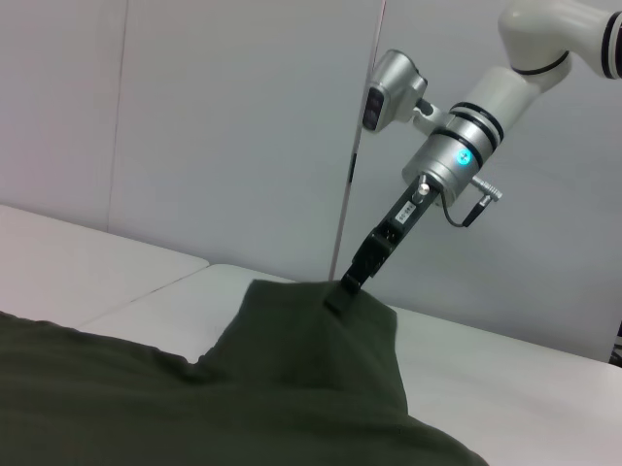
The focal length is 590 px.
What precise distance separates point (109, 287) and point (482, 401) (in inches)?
17.41

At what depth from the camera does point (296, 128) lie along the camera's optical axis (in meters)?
0.827

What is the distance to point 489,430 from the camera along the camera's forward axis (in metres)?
0.529

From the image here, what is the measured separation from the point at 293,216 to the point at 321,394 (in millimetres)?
386

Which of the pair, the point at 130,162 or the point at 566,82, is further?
the point at 130,162

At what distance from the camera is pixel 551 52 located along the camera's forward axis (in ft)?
1.698

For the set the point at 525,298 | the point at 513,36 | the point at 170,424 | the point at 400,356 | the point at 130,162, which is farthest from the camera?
the point at 130,162

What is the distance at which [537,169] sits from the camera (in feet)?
2.468

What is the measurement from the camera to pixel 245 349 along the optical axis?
1.827ft

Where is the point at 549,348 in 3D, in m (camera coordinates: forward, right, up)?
(0.764, 0.313, -0.143)

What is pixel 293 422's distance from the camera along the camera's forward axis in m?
0.462

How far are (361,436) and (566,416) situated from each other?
0.242m

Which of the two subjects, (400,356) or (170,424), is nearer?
(170,424)

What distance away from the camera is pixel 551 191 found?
0.752 metres

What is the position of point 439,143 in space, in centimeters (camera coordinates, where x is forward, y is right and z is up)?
(54.4, 12.4, 8.6)

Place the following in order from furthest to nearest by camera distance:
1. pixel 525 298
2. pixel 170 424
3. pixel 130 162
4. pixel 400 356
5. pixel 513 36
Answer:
pixel 130 162, pixel 525 298, pixel 400 356, pixel 513 36, pixel 170 424

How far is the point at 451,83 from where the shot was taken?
759 mm

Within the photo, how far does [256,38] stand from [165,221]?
0.308 meters

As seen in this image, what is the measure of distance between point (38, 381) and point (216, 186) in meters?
0.452

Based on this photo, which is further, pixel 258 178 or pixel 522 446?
pixel 258 178

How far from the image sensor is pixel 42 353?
1.717ft

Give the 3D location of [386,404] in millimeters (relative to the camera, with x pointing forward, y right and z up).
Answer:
(511, 70, -145)

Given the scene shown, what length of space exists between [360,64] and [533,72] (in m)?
0.292
